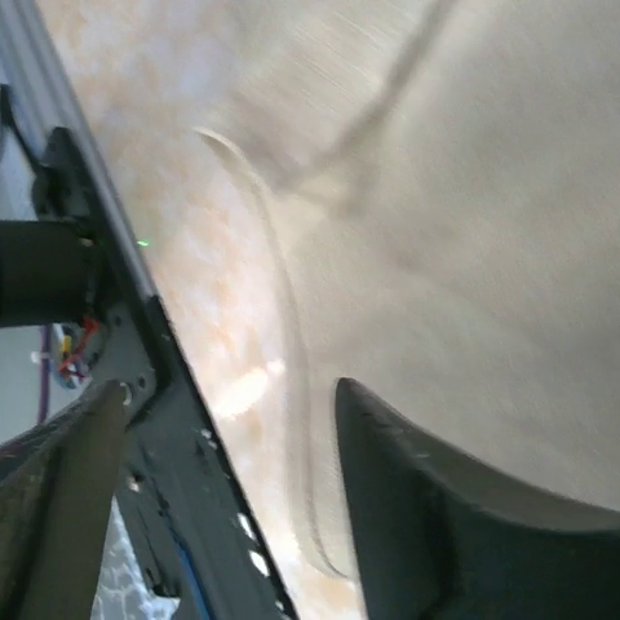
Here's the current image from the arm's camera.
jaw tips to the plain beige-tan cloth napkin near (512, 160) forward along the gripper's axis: 5.1 centimetres
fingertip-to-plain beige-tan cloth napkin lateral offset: right: 7.8 centimetres
